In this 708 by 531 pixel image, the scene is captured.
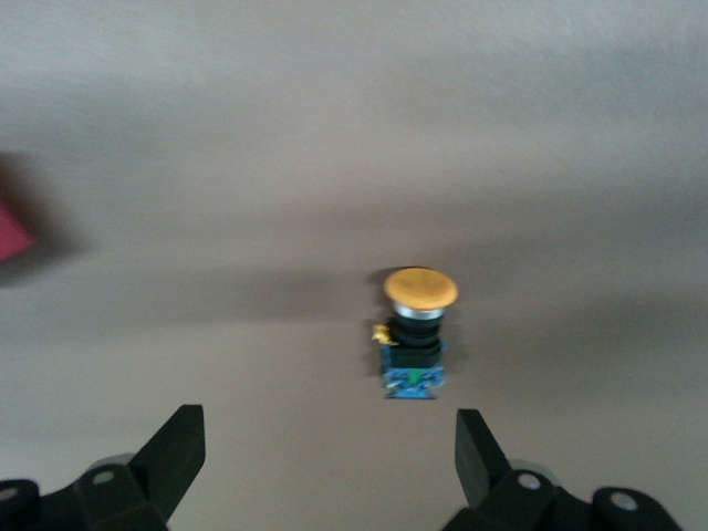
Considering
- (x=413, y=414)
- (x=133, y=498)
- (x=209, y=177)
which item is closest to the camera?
(x=133, y=498)

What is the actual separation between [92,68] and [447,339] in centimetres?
24.7

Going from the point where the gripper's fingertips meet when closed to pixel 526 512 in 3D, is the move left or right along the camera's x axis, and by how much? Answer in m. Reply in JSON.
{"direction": "right", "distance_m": 0.047}

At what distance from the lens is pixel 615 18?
0.202 meters

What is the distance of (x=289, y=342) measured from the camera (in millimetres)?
277

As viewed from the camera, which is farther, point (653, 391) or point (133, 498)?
point (653, 391)

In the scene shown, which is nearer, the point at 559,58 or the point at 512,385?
the point at 559,58

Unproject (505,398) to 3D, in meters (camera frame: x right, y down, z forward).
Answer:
(0.104, 0.091, 0.301)

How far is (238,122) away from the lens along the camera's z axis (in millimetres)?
219

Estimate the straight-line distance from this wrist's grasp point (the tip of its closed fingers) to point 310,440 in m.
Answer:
0.165

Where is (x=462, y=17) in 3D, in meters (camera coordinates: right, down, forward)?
(0.050, -0.120, 0.201)

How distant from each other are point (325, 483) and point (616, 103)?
321mm

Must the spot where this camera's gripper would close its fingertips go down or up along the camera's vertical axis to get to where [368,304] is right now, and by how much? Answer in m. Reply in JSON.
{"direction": "up", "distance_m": 0.041}

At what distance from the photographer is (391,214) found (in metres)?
0.242

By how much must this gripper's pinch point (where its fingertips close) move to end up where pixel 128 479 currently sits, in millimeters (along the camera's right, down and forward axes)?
(-45, -11, -61)

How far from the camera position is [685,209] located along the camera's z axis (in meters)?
0.244

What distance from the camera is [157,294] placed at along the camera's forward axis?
261 millimetres

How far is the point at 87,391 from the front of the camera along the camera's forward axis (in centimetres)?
29.1

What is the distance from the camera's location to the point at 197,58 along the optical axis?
0.206 metres

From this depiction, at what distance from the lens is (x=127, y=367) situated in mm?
284

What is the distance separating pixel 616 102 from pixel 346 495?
1.067 feet

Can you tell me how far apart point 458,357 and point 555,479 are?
151mm

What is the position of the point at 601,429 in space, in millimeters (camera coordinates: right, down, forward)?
(181, 119, 316)

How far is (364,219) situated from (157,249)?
0.397 feet

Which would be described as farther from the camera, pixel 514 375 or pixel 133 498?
pixel 514 375

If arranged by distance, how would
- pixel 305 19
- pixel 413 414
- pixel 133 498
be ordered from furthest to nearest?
pixel 413 414, pixel 305 19, pixel 133 498

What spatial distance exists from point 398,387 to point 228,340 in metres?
0.112
